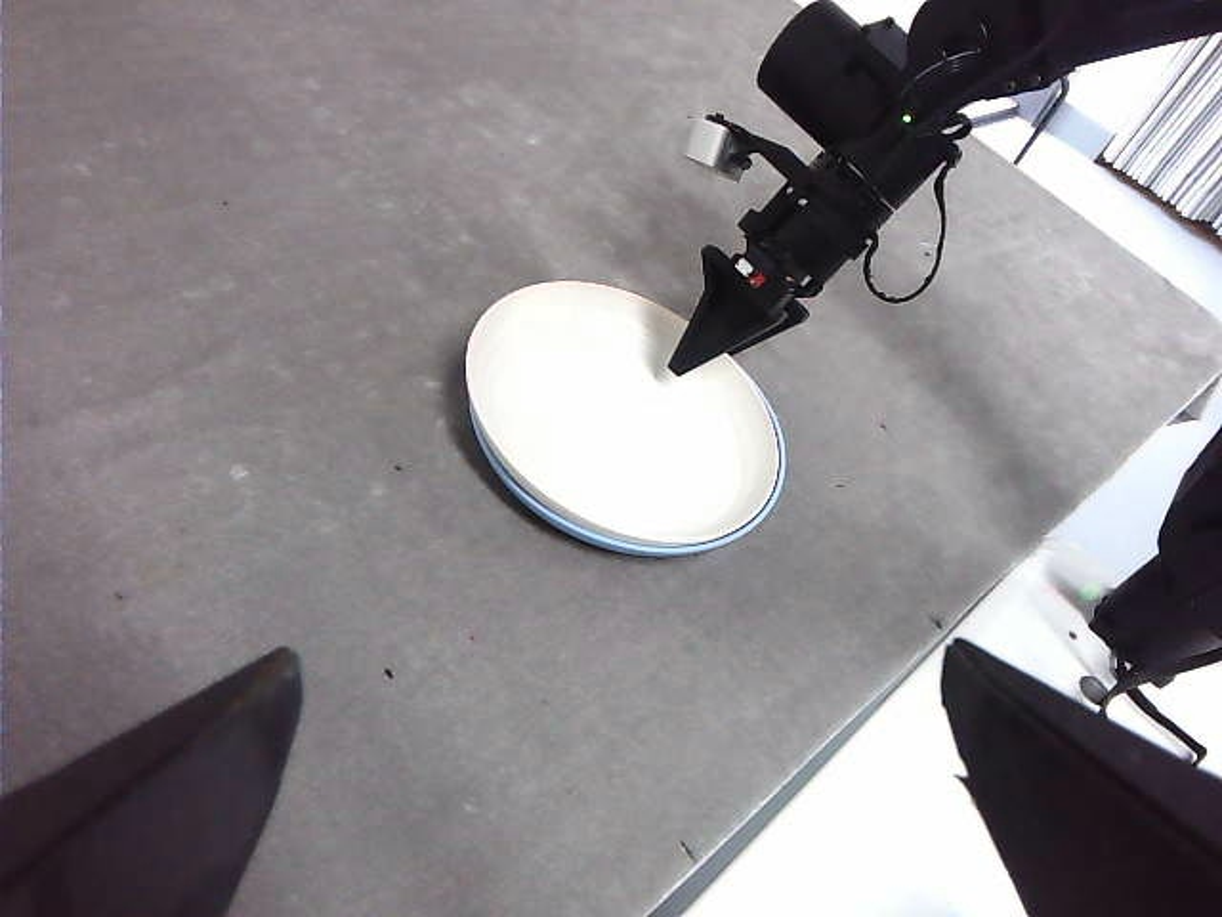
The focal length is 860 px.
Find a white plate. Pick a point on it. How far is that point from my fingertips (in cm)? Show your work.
Where the fingertips would meet: at (632, 667), depth ≈ 12.3 cm
White plate: at (646, 457), depth ≈ 52.4 cm
Ahead = object depth - fingertip depth = 52.4 - 12.3 = 40.1 cm
Right of the fingertips ≈ 1.2 cm
Down from the fingertips ≈ -3.1 cm
Total distance = sqrt(ahead^2 + right^2 + down^2) = sqrt(40.1^2 + 1.2^2 + (-3.1)^2) = 40.2 cm
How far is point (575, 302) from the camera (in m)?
0.566
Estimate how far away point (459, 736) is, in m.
0.398
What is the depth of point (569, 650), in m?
0.442
